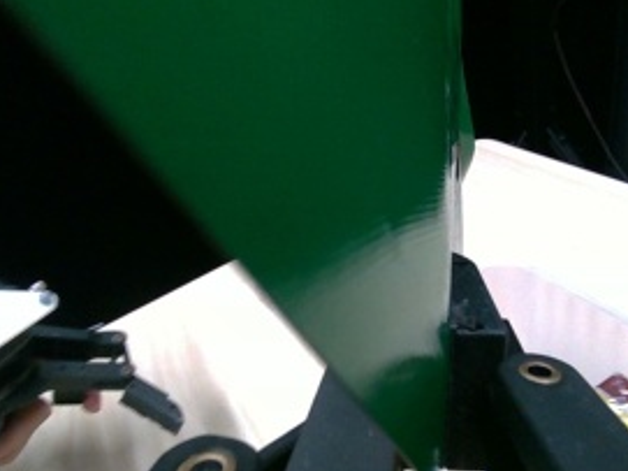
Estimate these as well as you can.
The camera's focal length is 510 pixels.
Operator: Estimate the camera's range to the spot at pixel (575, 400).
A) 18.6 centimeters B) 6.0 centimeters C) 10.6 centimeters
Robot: B)
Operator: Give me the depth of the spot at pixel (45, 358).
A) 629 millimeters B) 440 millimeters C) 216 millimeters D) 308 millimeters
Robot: D)
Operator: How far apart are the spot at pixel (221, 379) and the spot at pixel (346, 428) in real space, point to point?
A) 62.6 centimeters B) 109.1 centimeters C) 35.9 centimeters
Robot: C)
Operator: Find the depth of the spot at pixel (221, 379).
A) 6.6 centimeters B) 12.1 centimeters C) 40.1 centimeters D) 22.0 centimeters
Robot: C)
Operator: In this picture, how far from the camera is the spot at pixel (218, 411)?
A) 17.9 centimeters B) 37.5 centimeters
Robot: B)
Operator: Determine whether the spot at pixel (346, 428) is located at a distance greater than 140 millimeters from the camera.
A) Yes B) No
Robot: B)
